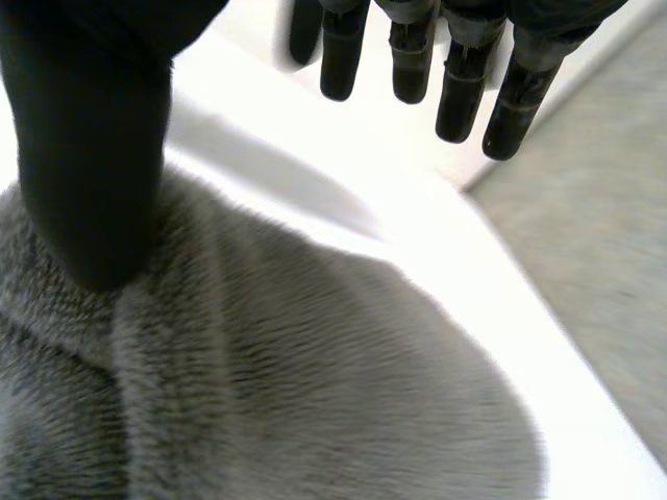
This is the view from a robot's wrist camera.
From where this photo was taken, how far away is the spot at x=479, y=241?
Roughly 0.687 meters
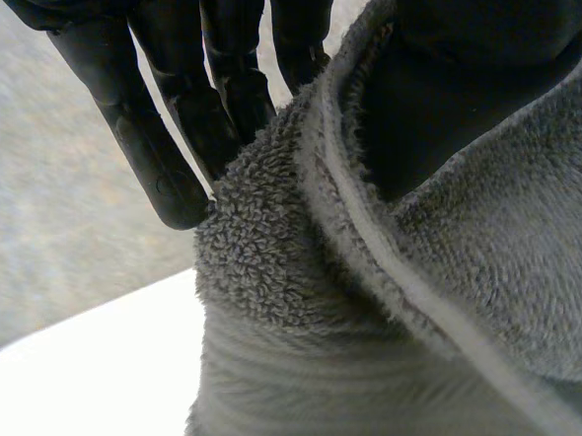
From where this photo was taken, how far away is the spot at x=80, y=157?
Roughly 0.534 meters
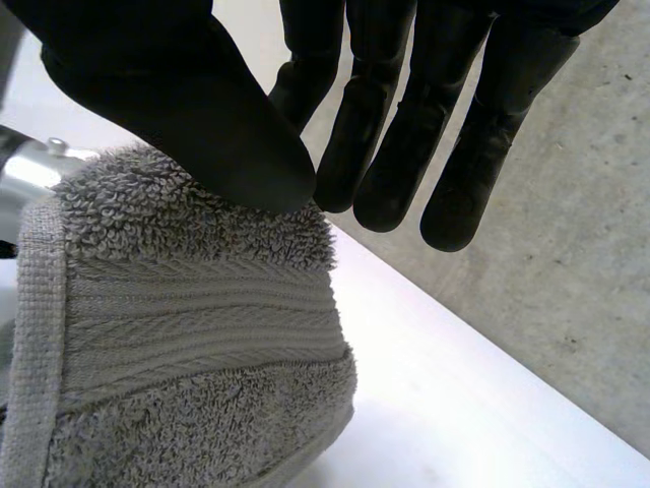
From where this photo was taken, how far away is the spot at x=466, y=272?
Roughly 0.693 meters
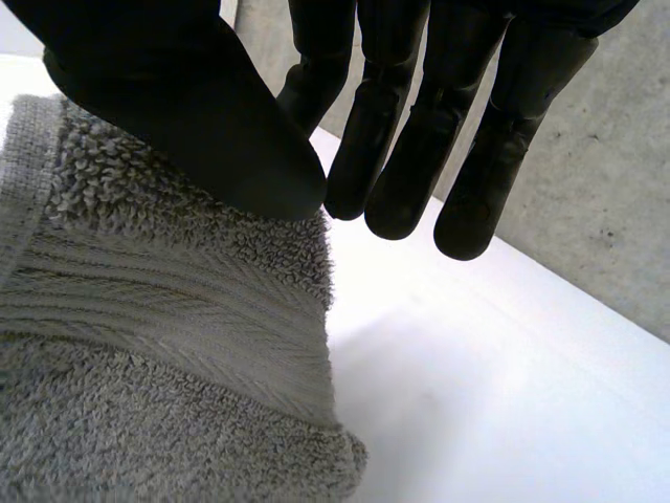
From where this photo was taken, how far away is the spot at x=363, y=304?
Roughly 0.364 meters
